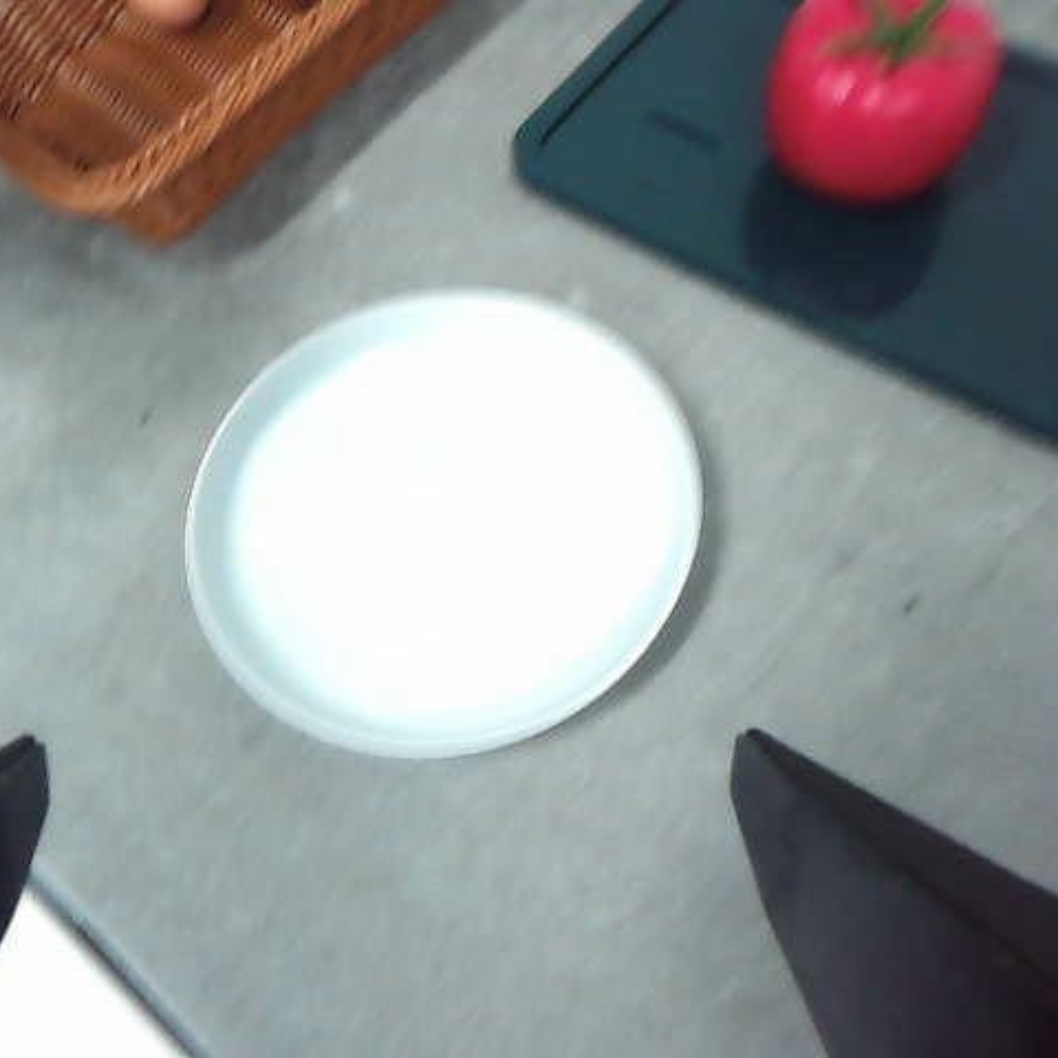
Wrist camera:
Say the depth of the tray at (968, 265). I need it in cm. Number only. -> 37.3
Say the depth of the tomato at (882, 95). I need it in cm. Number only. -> 34.3
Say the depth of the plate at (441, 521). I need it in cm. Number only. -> 37.1
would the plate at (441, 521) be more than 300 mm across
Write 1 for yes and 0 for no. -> 0
